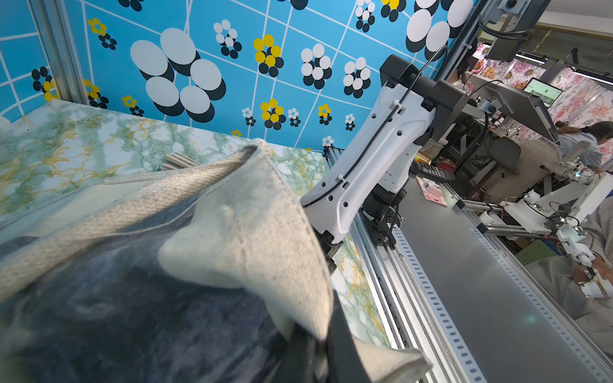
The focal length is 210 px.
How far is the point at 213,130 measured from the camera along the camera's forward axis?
0.683m

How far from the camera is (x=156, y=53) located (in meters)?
0.536

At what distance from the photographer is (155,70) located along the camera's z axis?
55.7 cm

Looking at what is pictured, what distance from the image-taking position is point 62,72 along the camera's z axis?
1.650 ft

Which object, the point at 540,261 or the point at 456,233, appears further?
the point at 540,261

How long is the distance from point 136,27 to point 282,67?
347mm

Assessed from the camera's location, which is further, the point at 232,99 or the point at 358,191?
the point at 232,99

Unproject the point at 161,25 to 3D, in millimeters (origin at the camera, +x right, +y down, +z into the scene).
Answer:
(-365, -343, 505)

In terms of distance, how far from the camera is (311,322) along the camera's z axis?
69 millimetres

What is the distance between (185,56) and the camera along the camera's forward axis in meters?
0.552

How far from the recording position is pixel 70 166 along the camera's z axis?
406 mm

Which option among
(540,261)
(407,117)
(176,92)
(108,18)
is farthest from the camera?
(540,261)

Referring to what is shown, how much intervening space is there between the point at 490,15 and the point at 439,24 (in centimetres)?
13.0

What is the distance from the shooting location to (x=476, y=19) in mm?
618

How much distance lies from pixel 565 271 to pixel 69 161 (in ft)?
4.929

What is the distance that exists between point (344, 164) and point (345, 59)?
0.494m

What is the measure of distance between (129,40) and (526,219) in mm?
1350

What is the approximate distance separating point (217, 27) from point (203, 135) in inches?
10.27

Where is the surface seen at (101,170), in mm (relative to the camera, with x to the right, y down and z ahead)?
(-424, -18, 422)

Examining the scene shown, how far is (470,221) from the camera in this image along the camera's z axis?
0.790 m

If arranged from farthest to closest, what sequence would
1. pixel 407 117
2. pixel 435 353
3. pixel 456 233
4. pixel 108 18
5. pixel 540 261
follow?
pixel 540 261, pixel 456 233, pixel 108 18, pixel 435 353, pixel 407 117

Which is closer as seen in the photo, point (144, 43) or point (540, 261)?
point (144, 43)

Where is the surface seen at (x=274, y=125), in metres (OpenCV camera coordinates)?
(-0.139, -0.171, 0.720)
